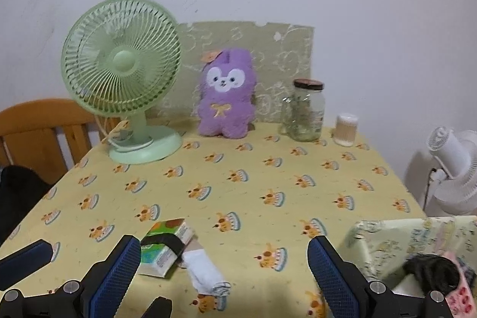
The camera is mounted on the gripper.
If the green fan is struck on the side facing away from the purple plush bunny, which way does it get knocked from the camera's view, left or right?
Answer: right
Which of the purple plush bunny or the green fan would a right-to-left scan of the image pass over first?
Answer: the purple plush bunny
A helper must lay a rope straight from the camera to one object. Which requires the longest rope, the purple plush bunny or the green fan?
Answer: the purple plush bunny
